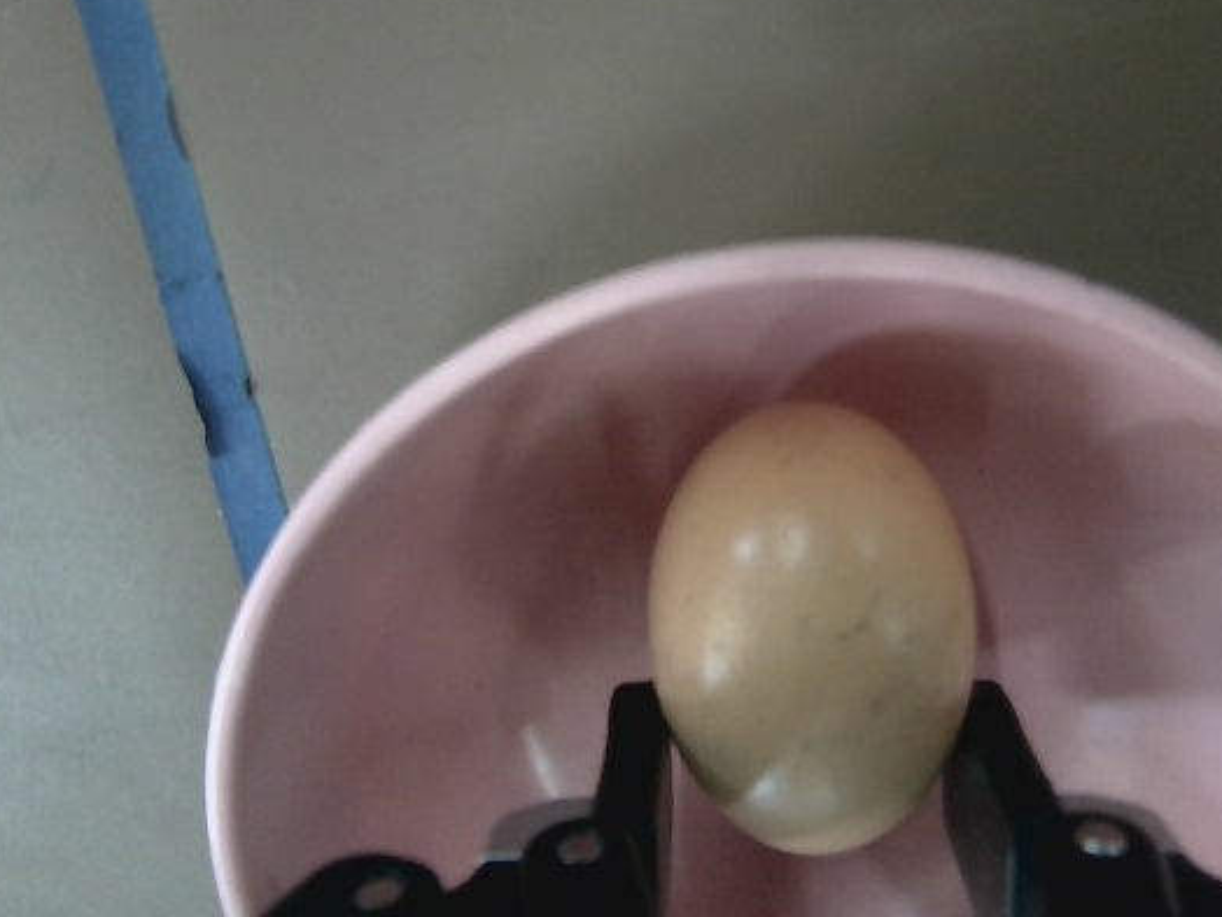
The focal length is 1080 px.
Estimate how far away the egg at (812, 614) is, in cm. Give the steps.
Real size ~ 5.8 cm
Endpoints: (812, 404), (812, 852)
Apparent size = 852 - 404 = 448 px
Distance = focal length * real size / apparent size = 1080 * 5.8 / 448 = 14.0 cm
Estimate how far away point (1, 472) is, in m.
0.168
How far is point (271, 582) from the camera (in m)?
0.111
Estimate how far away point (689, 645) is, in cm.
13.6
